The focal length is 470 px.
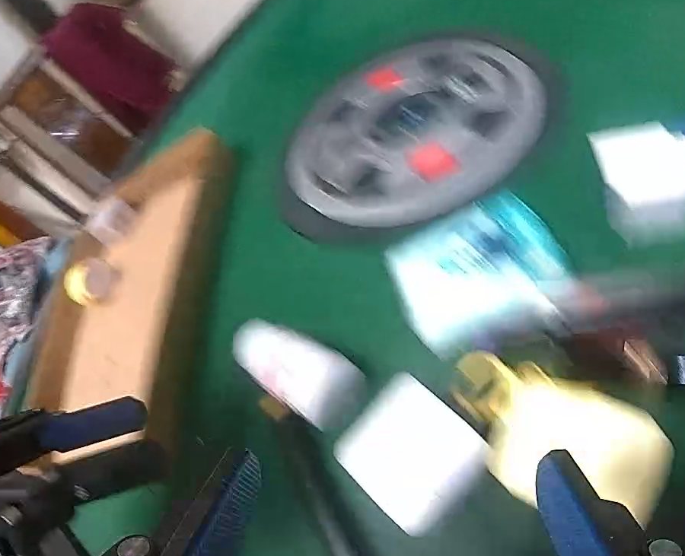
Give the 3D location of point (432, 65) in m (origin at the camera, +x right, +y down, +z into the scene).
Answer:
(0.070, -0.178, 0.357)

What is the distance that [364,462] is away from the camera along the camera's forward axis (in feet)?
0.631

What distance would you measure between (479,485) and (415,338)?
0.084m

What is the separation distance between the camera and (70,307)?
440 mm

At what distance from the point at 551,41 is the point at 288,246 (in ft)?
0.846

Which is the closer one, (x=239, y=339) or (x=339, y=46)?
(x=239, y=339)

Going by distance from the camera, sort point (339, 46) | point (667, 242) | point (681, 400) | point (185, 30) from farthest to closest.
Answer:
point (185, 30)
point (339, 46)
point (667, 242)
point (681, 400)

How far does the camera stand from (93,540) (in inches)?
11.48

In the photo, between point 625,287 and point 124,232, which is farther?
point 124,232

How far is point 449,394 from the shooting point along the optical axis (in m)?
0.214

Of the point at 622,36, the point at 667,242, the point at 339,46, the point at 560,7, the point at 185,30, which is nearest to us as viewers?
the point at 667,242

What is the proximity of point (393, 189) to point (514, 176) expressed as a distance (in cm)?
7.9

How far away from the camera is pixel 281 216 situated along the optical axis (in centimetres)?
34.8

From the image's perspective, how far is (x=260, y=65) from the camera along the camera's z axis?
1.758 ft

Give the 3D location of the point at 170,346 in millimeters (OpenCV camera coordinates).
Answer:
(-115, 43, 297)

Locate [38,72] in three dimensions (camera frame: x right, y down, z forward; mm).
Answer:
(-783, -542, 933)

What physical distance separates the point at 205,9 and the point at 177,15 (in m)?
0.146

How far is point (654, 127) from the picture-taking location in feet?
0.750

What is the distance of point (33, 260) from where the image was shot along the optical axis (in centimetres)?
154.6

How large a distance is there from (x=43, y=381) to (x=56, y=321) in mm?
66

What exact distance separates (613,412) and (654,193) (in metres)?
0.104

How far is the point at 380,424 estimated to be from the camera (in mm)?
198

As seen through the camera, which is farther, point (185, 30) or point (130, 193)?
point (185, 30)
